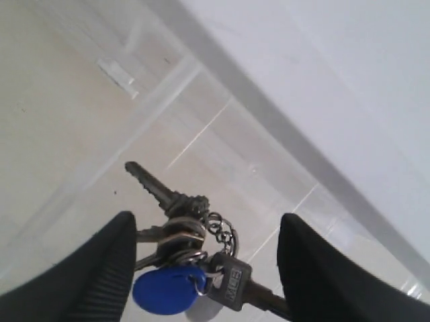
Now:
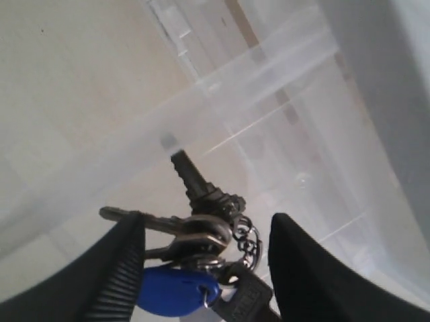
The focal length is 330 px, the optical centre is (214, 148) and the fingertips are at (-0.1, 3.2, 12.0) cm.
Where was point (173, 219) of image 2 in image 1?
[153, 228]
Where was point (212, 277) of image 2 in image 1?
[199, 268]
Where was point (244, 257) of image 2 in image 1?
[224, 247]
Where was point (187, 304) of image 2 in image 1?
[184, 297]
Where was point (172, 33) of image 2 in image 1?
[121, 82]
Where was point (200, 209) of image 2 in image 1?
[173, 215]
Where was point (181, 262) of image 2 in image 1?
[168, 262]
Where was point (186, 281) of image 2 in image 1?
[175, 275]
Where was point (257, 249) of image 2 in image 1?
[233, 238]
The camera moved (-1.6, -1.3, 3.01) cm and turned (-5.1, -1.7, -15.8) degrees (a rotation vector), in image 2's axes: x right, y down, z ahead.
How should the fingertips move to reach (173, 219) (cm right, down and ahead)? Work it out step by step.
In image 1: (153, 228)
Lens distortion: small
Without the rotation = (153, 228) rotated by (5.1, 1.7, 15.8) degrees = (149, 180)
Disparity in y = 180 - 219 = -39 px
Pixels from centre = 180 - 148 = 32 px
Depth = (focal length * move down - pixels from centre * move ahead) / disparity = (330 * (-1.3) - 32 * 3.01) / (-39) = (-429 - 96.32) / (-39) = -525.32 / (-39) = 13.5 cm
Right of the camera = (x - centre x) * depth / focal length = (173 - 214) * 13.5 / 330 = -1.7 cm
Down from the camera = (y - centre y) * depth / focal length = (219 - 148) * 13.5 / 330 = 2.9 cm
Offset = (right, down, depth) - fingertips = (-1.7, 2.9, 13.5) - (-0.1, 3.2, 12.0) = (-1.6, -0.3, 1.5) cm
Between the fingers? no
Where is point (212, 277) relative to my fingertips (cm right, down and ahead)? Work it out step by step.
In image 1: (199, 268)
Lens distortion: small
Without the rotation = (199, 268) rotated by (5.1, 1.7, 15.8) degrees = (182, 229)
Disparity in y = 229 - 277 = -48 px
Pixels from centre = 229 - 148 = 81 px
Depth = (focal length * move down - pixels from centre * move ahead) / disparity = (330 * (-1.3) - 81 * 3.01) / (-48) = (-429 - 243.81) / (-48) = -672.81 / (-48) = 14.0 cm
Right of the camera = (x - centre x) * depth / focal length = (212 - 214) * 14.0 / 330 = -0.1 cm
Down from the camera = (y - centre y) * depth / focal length = (277 - 148) * 14.0 / 330 = 5.5 cm
Offset = (right, down, depth) - fingertips = (-0.1, 5.5, 14.0) - (-0.1, 3.2, 12.0) = (0.0, 2.3, 2.0) cm
Between the fingers? no
